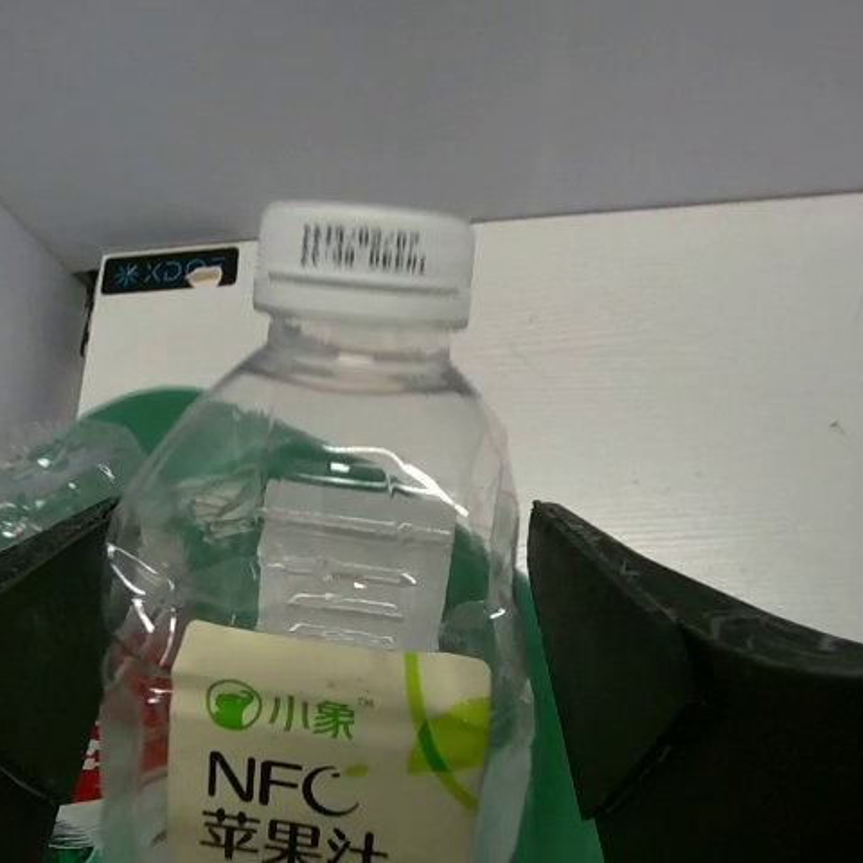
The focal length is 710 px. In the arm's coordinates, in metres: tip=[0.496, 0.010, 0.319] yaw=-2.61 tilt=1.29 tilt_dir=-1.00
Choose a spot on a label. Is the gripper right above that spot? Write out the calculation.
Label: at (319, 750)
Where the gripper would land: (413, 662)
Error right in the image ≈ 0.004 m
Error up in the image ≈ -0.045 m
Image right, in the arm's axes = (cos(yaw), sin(yaw)) = (cos(-2.61), sin(-2.61)) = (-0.862, -0.507)
Image up, in the arm's axes = (-sin(yaw), cos(yaw)) = (0.507, -0.862)
Move = error right * image right + error up * image up = 0.004 * (-0.862, -0.507) + (-0.045) * (0.507, -0.862) = (-0.026, 0.037) m
Target = tip + move = (0.496, 0.010) + (-0.026, 0.037) = (0.470, 0.047) m
Distance to move = sqrt((-0.026)^2 + 0.037^2) = 0.045 m
Lined up (within 0.02 m)? 0.045 >= 0.02, so no
